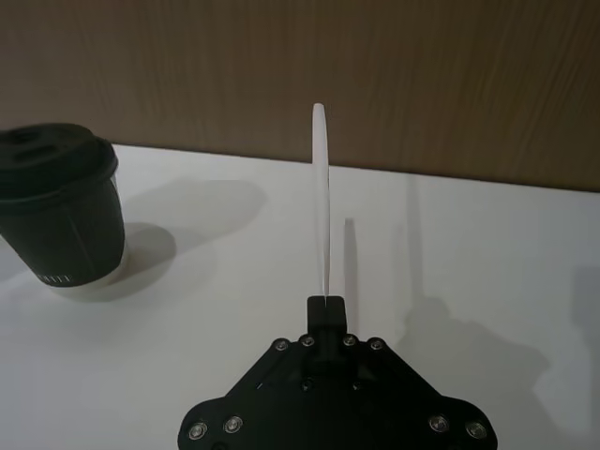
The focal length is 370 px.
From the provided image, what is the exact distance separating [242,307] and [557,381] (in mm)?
188

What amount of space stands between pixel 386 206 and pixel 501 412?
16.8cm

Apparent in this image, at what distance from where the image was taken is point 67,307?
9.04 inches

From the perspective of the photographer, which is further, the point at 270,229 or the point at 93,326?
the point at 270,229

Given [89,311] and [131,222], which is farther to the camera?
[131,222]

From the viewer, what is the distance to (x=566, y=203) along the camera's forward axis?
323 mm

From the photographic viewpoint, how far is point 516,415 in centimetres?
19.1

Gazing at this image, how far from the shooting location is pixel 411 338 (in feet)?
0.730

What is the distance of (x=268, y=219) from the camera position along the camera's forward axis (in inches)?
11.57

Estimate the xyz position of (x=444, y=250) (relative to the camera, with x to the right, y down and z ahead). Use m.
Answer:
(0.108, 0.019, 0.278)

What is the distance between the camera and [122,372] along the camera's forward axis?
202 mm

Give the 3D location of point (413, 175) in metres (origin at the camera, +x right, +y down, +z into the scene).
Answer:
(0.105, -0.046, 0.346)

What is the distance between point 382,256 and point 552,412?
5.20 inches

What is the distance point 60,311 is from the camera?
0.745ft

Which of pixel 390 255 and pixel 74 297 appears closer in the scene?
pixel 74 297

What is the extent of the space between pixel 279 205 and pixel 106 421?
18.6 centimetres

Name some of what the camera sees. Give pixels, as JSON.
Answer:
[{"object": "straw", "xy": [323, 202]}]

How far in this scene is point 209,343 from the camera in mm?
216
